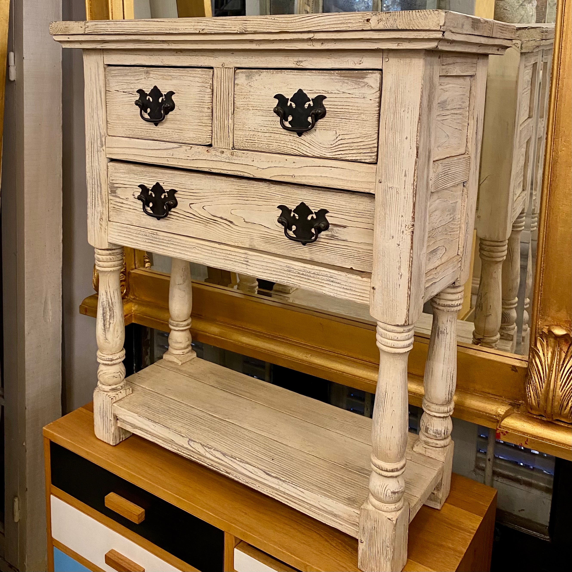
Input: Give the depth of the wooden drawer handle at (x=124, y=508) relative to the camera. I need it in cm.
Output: 187.9 cm
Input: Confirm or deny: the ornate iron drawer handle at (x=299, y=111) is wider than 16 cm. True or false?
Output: False
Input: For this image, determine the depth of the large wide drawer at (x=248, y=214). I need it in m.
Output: 1.624 m
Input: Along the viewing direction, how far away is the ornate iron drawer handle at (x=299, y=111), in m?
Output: 1.521 m
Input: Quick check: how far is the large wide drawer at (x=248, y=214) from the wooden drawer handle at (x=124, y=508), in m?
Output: 0.666 m
